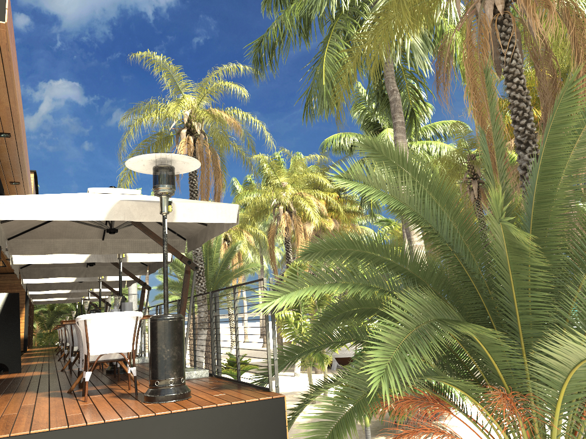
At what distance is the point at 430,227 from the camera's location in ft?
15.2

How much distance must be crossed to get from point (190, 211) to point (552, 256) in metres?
3.64

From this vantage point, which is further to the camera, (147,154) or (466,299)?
(466,299)

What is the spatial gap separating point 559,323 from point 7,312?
346 inches

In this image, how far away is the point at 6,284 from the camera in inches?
762

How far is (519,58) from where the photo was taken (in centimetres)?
743

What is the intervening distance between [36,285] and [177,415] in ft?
34.3

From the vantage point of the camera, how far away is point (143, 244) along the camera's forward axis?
24.2 ft

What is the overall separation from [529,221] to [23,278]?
891 cm

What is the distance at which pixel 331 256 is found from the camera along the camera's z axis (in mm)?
5910

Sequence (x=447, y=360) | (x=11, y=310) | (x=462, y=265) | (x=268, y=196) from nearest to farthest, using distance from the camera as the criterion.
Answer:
1. (x=462, y=265)
2. (x=447, y=360)
3. (x=11, y=310)
4. (x=268, y=196)

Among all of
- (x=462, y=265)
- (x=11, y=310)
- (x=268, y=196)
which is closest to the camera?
(x=462, y=265)

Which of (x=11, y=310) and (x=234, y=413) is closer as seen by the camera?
(x=234, y=413)

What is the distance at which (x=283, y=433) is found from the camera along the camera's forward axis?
4134 mm

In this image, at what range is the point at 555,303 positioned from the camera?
15.1 feet

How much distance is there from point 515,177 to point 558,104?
1628cm

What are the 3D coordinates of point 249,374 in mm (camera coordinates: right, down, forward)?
(-1924, 7324, 22593)

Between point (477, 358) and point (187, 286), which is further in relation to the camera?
point (187, 286)

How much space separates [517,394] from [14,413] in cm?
428

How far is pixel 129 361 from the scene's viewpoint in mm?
5241

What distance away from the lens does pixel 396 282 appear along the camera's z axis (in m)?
4.95

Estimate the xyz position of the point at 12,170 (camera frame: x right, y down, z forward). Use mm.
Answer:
(-4063, -576, 7345)

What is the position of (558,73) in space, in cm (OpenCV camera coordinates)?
(903, -465, 1728)
